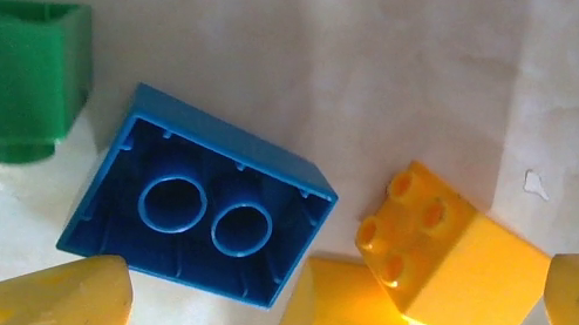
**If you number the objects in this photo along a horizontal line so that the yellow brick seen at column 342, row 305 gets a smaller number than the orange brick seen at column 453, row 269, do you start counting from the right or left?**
Left

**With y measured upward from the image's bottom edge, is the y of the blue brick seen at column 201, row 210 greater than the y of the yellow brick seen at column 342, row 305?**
Yes

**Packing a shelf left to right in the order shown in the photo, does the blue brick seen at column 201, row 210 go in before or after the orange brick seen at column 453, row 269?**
Before

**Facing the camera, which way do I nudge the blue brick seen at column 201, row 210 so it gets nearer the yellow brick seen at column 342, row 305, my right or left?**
Left

